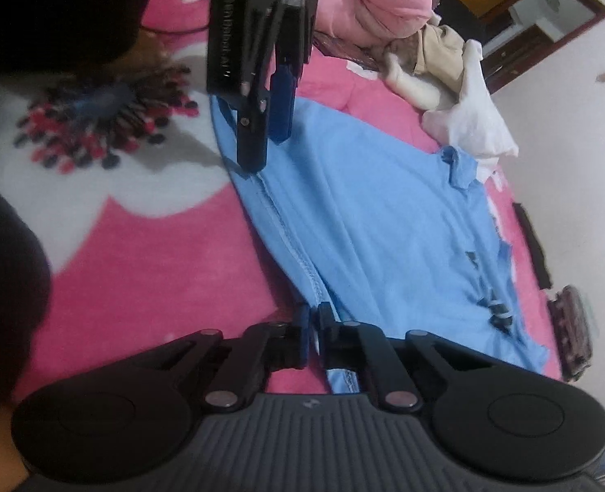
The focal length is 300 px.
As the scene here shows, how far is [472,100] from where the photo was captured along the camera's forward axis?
17.30 inches

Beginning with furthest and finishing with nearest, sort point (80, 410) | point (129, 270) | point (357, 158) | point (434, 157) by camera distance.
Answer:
1. point (434, 157)
2. point (357, 158)
3. point (129, 270)
4. point (80, 410)

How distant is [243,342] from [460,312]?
287mm

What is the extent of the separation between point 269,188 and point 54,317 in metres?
0.158

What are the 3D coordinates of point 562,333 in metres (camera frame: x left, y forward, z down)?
(-0.741, 0.611, 0.256)

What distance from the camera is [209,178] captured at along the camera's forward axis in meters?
0.193

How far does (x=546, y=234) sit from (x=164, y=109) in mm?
1903

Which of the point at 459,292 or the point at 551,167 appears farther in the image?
the point at 551,167

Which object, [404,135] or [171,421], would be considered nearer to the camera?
[171,421]

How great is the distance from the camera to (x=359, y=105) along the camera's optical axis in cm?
36.9

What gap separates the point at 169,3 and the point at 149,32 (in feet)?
0.263

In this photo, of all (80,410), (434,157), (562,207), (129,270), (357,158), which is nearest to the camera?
(80,410)

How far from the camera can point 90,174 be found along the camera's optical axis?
14.6cm

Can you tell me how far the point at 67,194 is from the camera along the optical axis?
0.135 metres

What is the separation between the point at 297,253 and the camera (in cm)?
19.0

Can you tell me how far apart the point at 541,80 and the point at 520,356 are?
7.078 ft

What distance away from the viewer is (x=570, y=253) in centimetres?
121.0

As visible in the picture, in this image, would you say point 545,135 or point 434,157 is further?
point 545,135

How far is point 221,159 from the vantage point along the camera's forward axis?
0.669 ft

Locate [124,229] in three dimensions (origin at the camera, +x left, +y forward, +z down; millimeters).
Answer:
(99, 150, -9)

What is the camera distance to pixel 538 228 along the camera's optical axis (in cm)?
140.1

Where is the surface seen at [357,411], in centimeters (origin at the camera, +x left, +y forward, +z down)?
(-1.1, 5.4, 3.3)

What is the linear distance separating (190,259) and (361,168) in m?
0.201
